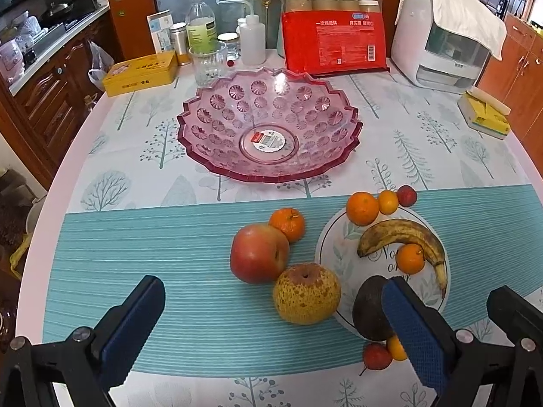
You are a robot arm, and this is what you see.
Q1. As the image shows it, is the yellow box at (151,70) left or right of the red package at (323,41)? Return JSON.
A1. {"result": "left"}

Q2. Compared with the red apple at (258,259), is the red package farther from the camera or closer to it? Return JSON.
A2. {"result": "farther"}

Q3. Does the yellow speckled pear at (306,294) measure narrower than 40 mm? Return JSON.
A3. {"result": false}

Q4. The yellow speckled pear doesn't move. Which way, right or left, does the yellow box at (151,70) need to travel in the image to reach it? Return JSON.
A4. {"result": "right"}

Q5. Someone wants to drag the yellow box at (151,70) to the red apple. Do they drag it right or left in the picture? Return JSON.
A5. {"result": "right"}

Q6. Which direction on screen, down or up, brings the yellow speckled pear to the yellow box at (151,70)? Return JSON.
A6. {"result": "up"}

